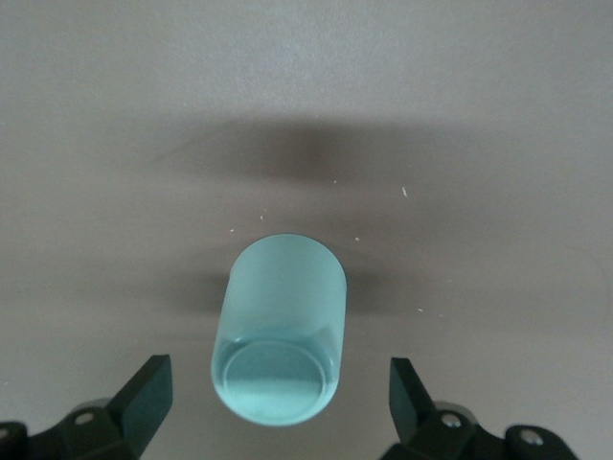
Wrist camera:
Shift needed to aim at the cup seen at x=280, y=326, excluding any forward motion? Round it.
left by 0 centimeters / up by 2 centimeters
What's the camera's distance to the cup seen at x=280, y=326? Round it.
approximately 15 centimeters
